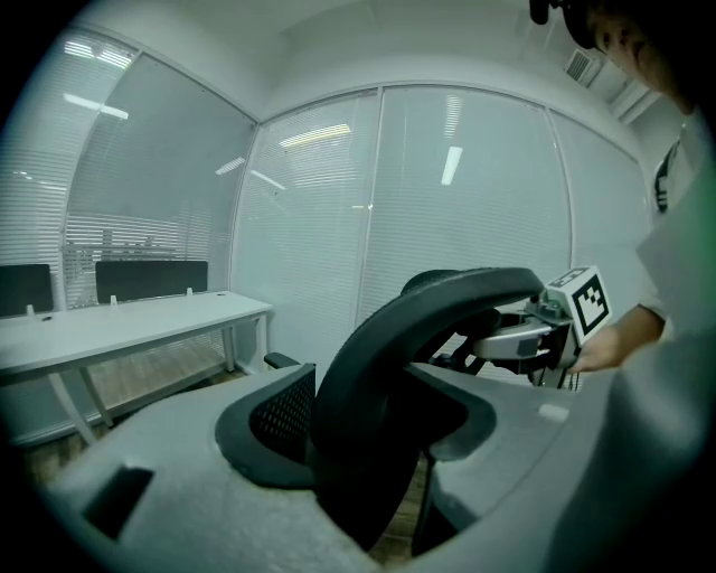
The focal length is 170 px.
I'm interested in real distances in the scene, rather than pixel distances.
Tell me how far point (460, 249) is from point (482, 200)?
296mm

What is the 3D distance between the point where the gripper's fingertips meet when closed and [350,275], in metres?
0.85

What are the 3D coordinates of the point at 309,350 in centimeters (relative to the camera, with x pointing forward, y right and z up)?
(107.2, -33.2, -45.6)

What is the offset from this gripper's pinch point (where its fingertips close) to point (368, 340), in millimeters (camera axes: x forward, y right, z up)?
(-35, -3, 27)

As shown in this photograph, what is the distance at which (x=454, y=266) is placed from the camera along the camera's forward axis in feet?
2.59

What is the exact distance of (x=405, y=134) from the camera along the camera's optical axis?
2.651ft

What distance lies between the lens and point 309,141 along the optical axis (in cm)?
99.5

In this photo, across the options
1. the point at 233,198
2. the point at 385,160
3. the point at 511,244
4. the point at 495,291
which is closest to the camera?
the point at 495,291

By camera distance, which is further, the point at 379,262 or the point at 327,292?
the point at 327,292

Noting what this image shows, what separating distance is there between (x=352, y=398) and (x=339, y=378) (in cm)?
1.2

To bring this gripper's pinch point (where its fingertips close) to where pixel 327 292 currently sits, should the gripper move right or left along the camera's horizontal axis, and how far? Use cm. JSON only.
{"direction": "left", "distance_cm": 19.7}

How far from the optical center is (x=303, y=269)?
1.05 metres

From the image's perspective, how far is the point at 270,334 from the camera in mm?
1171

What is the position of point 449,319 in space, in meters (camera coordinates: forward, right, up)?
(0.070, 0.041, -0.016)

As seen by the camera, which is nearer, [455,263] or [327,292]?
[455,263]

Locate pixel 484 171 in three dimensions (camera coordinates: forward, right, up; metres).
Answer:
(0.693, 0.689, 0.610)

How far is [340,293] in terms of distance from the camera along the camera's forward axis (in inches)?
38.62

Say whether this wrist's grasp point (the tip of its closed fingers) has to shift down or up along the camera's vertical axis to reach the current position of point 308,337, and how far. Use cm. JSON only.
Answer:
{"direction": "down", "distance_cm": 30.6}

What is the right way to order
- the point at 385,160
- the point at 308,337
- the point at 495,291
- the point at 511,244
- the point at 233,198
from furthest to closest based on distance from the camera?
the point at 233,198
the point at 308,337
the point at 385,160
the point at 511,244
the point at 495,291

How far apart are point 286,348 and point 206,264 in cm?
90.9

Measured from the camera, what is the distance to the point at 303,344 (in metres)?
1.08

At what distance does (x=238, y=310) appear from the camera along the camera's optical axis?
88.9 centimetres

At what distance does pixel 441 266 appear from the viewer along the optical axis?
810mm

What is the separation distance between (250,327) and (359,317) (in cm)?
95.3

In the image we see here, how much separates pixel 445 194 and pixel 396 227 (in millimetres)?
324

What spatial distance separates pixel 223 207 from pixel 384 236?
1350 mm
